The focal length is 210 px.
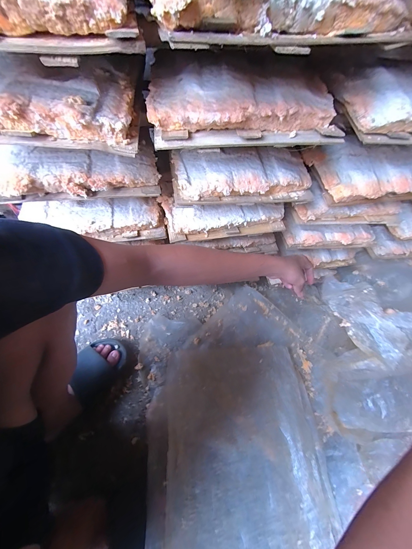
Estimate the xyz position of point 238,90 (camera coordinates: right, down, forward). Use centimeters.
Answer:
(3.7, -20.6, 24.1)

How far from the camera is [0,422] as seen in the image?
246 millimetres

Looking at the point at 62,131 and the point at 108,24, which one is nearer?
the point at 108,24

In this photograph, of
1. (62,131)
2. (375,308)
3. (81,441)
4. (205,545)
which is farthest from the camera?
(81,441)

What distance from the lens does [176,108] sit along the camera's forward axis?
0.781ft

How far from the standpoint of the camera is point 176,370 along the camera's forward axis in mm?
553

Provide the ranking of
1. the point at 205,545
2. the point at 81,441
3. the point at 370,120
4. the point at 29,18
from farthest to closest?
the point at 81,441 > the point at 205,545 > the point at 370,120 > the point at 29,18

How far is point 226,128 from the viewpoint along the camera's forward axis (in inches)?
10.12

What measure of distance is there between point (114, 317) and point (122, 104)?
518 mm

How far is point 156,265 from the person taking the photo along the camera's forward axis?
275 millimetres

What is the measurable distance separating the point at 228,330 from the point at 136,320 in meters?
0.266

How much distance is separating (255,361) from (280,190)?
0.418 metres

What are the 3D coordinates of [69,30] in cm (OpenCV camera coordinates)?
(-10.2, -18.4, 16.2)

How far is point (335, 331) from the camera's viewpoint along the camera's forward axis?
0.597m

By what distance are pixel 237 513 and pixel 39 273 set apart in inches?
22.99

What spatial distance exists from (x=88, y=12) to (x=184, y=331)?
565mm

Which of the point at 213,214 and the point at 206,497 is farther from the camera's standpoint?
the point at 206,497

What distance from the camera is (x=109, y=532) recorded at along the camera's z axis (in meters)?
0.367

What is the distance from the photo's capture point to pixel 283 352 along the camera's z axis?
558 millimetres

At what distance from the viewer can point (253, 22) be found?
16.7 cm

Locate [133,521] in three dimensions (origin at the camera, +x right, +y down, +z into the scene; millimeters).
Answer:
(-128, 438, 380)

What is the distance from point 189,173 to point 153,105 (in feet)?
0.333

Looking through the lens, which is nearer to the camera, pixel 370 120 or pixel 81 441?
pixel 370 120
